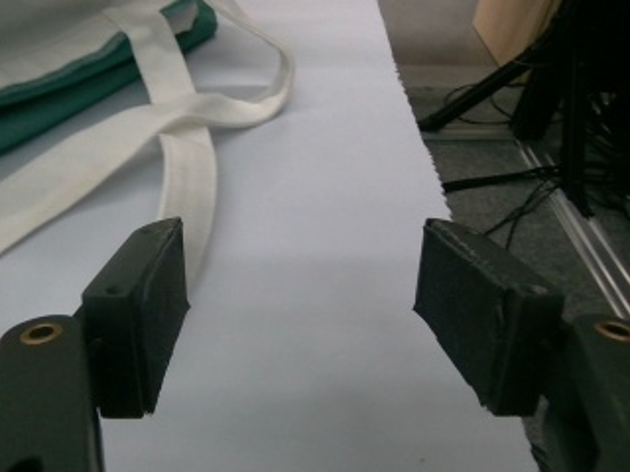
Is it pixel (170, 280) or pixel (595, 211) that's farther from the camera?
Answer: Pixel (595, 211) is further away.
Estimate the distance from the camera to pixel (516, 134).
Answer: 4.7 ft, roughly.
Guess how far pixel (556, 156) is from the lens.
Answer: That's 4.5 ft.
Is the separation between pixel (536, 71) and the camera under 3 ft?
Answer: Nope.
